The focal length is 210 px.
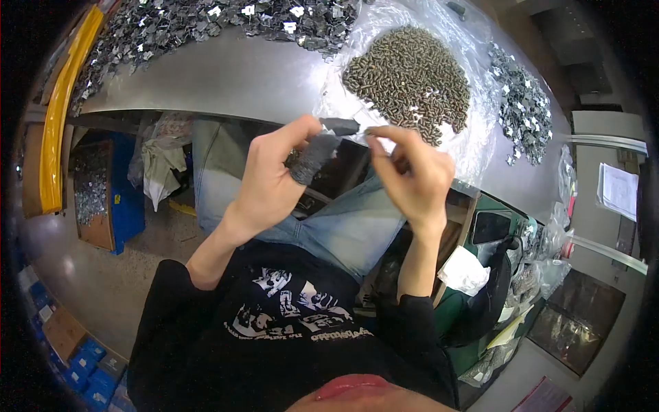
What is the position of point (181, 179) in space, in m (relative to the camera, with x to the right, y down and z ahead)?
(-0.535, -0.112, 0.601)

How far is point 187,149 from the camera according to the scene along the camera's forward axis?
55.9 centimetres

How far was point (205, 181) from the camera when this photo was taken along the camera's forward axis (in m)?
0.405

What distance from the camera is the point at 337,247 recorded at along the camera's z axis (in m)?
0.499

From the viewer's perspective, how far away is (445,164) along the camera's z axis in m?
0.184

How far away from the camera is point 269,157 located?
17.8 cm

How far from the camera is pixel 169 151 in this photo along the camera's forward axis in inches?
20.30

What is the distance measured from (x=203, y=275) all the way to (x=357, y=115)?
0.334m

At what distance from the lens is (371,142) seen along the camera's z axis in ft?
0.673

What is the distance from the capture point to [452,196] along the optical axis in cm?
51.7

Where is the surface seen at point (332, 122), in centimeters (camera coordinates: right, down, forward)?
(0.0, -9.1, 20.4)

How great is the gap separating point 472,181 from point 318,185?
2.693 ft

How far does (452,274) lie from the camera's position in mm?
387

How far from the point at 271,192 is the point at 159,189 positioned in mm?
563

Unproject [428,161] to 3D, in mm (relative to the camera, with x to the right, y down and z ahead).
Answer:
(89, -46, 177)
